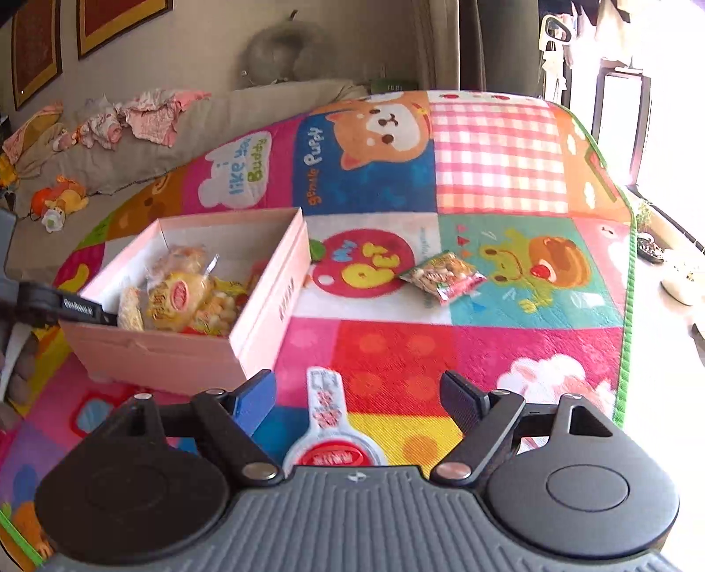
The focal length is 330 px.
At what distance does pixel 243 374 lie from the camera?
20.0cm

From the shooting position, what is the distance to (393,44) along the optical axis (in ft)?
3.151

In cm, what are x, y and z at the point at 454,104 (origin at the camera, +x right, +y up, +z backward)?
(14.5, 29.1, -42.0)

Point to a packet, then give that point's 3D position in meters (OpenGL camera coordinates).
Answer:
[443, 275], at (0.085, 0.022, -0.318)

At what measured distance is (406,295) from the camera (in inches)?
12.68

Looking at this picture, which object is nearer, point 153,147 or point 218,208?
point 218,208

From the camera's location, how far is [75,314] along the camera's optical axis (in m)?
0.203

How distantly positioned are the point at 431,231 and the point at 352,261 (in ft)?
0.362

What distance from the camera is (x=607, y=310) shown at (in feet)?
0.910

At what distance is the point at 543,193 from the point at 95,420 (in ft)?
1.916

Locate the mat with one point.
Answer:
(498, 167)

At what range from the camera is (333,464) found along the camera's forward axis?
0.580ft

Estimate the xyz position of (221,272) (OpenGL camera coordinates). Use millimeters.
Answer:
(-156, 29, -353)

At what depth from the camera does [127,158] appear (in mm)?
1047

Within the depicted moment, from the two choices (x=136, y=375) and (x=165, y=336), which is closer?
(x=165, y=336)

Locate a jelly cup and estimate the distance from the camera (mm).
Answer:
[328,423], 200 mm

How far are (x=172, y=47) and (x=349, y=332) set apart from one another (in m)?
1.542

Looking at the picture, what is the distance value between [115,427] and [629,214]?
59.2cm

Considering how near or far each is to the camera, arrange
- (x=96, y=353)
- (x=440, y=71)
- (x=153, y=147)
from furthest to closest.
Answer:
(x=153, y=147) > (x=440, y=71) > (x=96, y=353)

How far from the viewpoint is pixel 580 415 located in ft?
0.239
